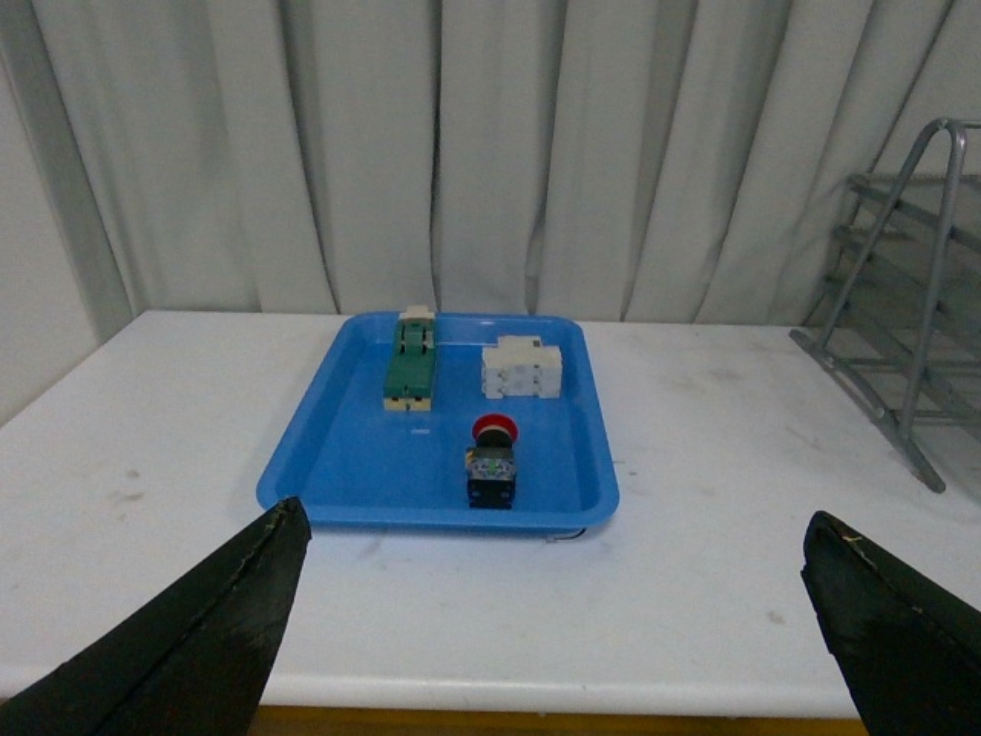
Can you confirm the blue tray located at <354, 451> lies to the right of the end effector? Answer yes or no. no
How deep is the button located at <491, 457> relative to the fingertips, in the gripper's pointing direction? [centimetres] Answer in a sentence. Counting only the direction the gripper points, the button located at <491, 457> is ahead of the jaw tips by 29.7 centimetres.
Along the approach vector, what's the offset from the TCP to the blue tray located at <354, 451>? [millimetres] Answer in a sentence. The along-axis distance from the fingertips to the blue tray located at <354, 451> works out to 343 millimetres.
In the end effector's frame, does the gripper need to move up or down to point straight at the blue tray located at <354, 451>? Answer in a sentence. In gripper coordinates, pointing straight at the blue tray located at <354, 451> requires the gripper to move down.
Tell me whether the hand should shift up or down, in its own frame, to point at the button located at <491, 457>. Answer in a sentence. To aim directly at the button located at <491, 457>, the end effector must shift, in its own frame, down.
